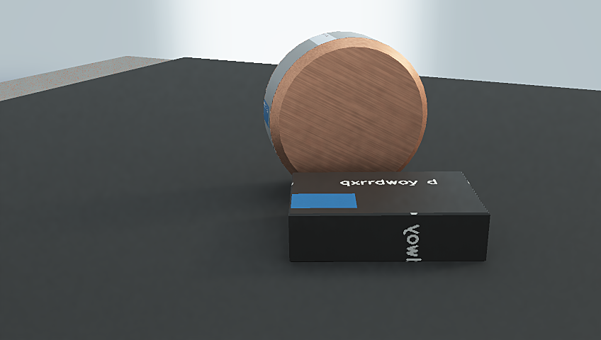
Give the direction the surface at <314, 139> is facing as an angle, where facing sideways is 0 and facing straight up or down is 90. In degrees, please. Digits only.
0

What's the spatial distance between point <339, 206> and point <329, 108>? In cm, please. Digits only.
6.9

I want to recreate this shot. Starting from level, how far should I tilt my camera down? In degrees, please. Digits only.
19

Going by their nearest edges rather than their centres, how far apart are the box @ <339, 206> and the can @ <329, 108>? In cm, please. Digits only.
1.5

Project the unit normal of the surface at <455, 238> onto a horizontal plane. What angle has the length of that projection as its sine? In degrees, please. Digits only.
90

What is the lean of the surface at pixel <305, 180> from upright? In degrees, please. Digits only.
90

